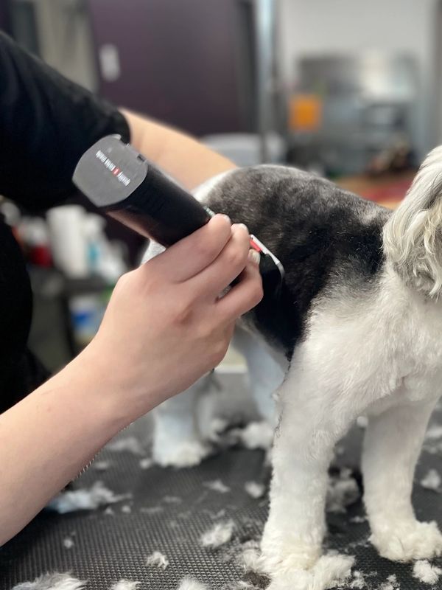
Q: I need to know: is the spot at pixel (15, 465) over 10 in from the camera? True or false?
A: True.
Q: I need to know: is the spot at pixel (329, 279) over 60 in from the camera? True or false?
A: False.
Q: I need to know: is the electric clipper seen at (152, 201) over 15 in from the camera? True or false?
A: True.
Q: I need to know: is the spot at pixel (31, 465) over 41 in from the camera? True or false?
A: False.
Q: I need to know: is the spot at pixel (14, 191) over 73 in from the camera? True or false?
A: False.
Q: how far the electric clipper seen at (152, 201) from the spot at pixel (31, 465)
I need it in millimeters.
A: 201
